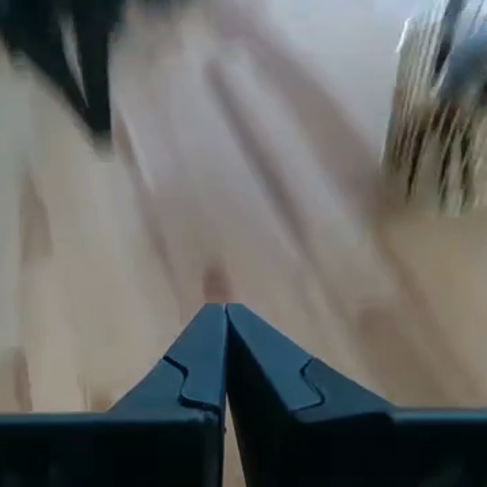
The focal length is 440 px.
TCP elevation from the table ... 18.9 cm.
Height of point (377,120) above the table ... 0.0 cm.
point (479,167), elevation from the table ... 4.0 cm.
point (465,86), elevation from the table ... 11.2 cm.
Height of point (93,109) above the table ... 12.0 cm.
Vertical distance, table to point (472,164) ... 4.6 cm.
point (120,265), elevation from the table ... 0.0 cm.
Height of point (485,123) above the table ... 8.3 cm.
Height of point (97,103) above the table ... 12.1 cm.
